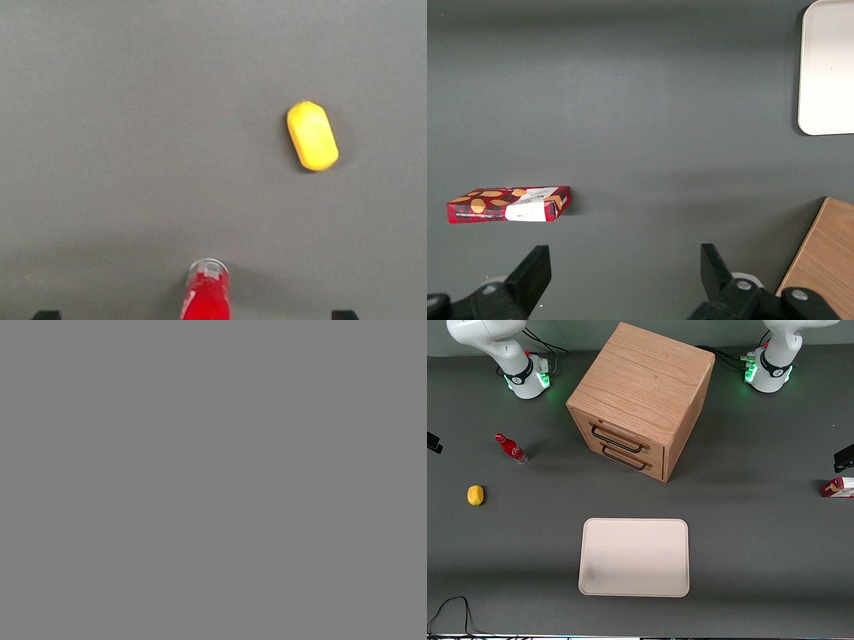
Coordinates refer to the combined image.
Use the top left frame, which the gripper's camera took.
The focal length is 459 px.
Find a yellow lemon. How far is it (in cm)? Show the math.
Position in the image: (312, 137)
Endpoints: (300, 102), (323, 170)
Apparent span = sqrt((323 - 300)**2 + (170 - 102)**2) = 72 px
Actual span ~ 8.1 cm
Distance from the camera = focal length * actual span / apparent span = 459 * 8.1 / 72 = 51.6 cm
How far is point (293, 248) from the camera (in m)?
0.576
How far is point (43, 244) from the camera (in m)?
0.568
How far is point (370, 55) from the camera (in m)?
0.534
